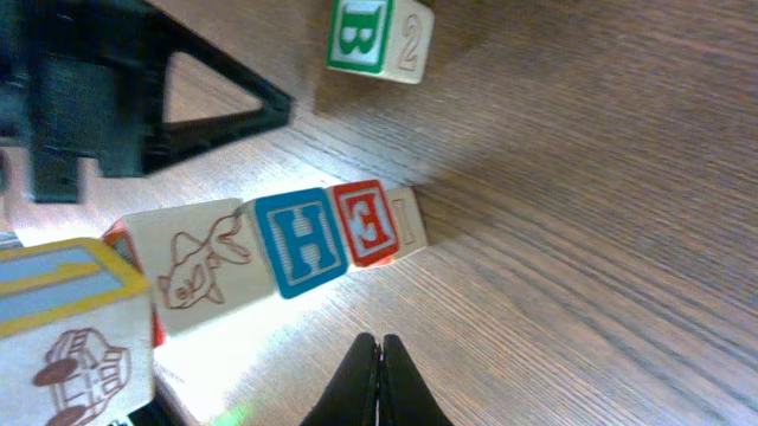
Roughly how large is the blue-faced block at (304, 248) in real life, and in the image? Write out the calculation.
True span: about 3.2 cm
Edge pixels: (286, 193), (317, 285)
Apparent span = sqrt((317 - 286)^2 + (285 - 193)^2) = 97 px
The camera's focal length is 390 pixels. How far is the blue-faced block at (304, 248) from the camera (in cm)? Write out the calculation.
Depth = focal length * true span / apparent span = 390 * 3.2 / 97 = 12.9 cm
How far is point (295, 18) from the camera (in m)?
0.204
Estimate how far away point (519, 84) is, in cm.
14.6
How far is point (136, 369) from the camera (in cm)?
8.7
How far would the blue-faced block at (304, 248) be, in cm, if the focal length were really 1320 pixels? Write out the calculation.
Depth = focal length * true span / apparent span = 1320 * 3.2 / 97 = 43.5 cm
